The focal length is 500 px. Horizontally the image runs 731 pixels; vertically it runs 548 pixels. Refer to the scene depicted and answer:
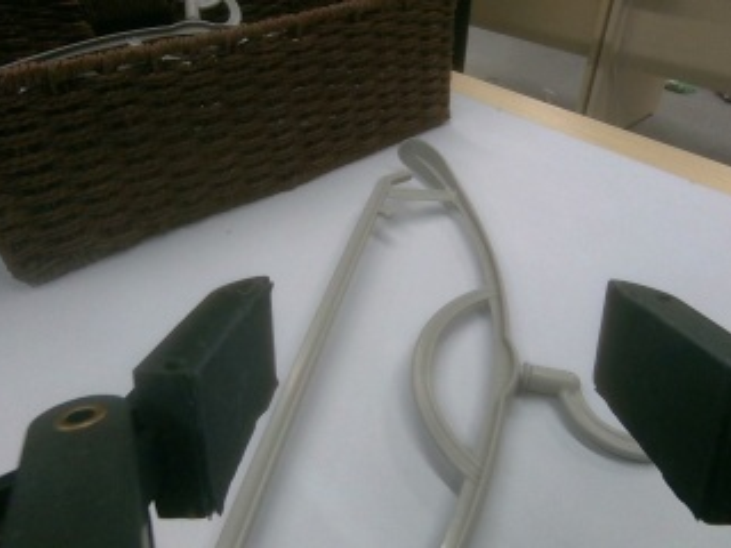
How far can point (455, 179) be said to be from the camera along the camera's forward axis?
0.362 meters

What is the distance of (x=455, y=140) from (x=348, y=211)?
0.145 m

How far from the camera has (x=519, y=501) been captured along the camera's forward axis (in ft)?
0.656

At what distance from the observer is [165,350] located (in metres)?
0.074

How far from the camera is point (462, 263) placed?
12.48 inches

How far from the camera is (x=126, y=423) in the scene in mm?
65

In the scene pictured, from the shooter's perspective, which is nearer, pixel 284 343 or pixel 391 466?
pixel 391 466

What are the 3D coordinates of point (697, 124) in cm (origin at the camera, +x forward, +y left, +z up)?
(193.8, -135.0, 60.8)

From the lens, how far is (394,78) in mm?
412

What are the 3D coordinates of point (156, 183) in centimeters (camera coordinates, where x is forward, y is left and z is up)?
(33.1, 13.6, 5.9)

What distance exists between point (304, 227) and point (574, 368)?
20.1cm

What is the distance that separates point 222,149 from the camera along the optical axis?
0.348 m

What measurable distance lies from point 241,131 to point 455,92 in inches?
11.07

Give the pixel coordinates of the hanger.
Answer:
[478, 332]

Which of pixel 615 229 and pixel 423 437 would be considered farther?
pixel 615 229

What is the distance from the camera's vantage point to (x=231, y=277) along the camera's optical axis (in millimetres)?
318

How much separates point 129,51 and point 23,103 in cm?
6.1

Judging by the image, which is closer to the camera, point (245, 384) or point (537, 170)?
point (245, 384)
